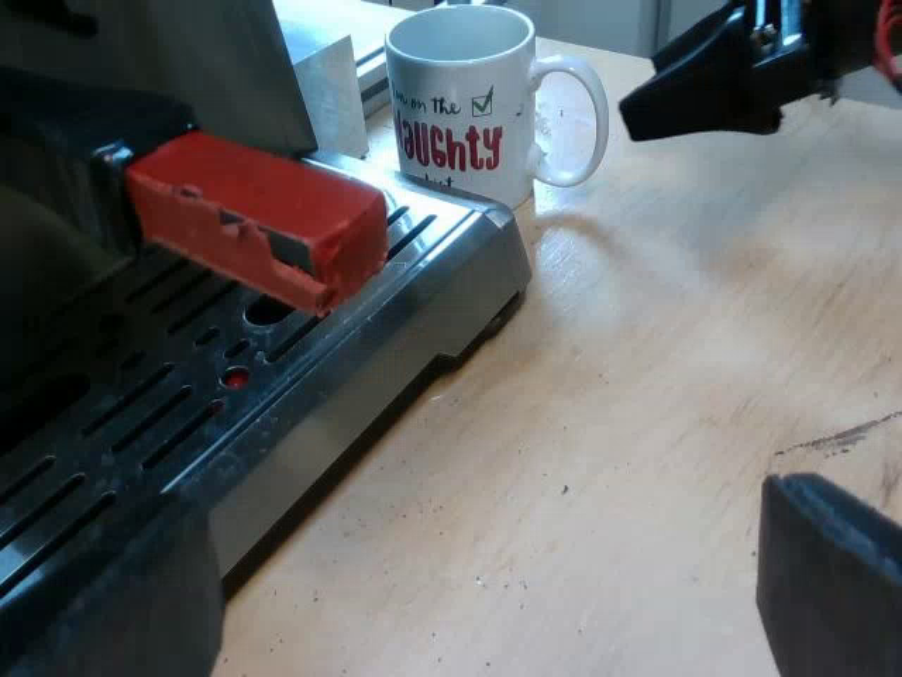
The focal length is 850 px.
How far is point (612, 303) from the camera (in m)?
0.434
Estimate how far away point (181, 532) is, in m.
0.108
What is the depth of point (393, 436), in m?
0.372
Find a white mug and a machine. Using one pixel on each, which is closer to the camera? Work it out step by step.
White mug: at (458, 99), depth ≈ 44.4 cm
Machine: at (198, 71), depth ≈ 37.4 cm
Compare the depths: 37.4 < 44.4
Closer: machine
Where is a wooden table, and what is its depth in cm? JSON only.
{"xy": [649, 409], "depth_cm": 37.6}
